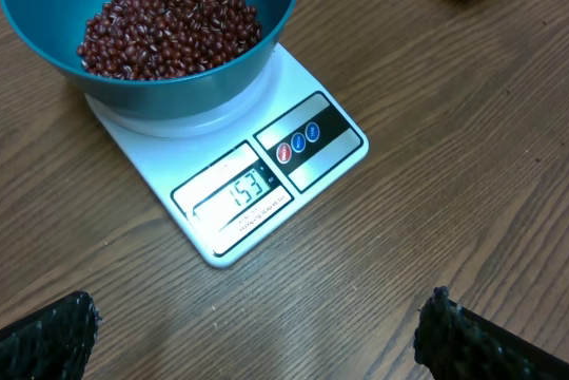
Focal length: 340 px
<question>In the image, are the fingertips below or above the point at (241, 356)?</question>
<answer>The fingertips appear above the point at (241, 356) in the image.</answer>
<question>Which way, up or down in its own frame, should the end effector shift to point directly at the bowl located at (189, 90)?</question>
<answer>Shift up.</answer>
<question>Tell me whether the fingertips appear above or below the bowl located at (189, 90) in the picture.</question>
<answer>In the picture, the fingertips are below the bowl located at (189, 90).</answer>
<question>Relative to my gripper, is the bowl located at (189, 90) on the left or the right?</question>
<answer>Should be left.</answer>
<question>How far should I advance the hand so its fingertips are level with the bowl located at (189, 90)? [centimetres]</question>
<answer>Around 11.2 centimetres forward.</answer>
